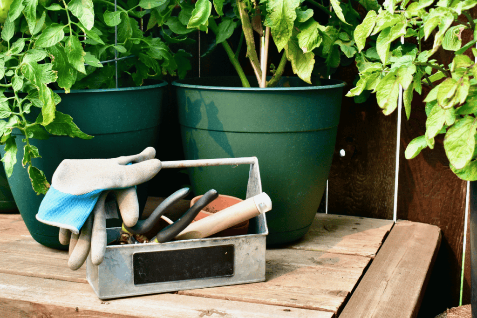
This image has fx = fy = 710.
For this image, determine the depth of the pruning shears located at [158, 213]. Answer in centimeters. I'd estimate 121 centimeters.
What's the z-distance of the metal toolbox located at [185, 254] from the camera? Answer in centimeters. Roughly 123 centimeters.
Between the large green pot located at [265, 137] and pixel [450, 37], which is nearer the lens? Pixel [450, 37] is closer.
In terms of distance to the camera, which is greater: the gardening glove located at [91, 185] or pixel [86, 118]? Pixel [86, 118] is the farther one.
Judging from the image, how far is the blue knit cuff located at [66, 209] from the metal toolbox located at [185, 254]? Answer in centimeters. About 22 centimeters.
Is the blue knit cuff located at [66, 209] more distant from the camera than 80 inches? No
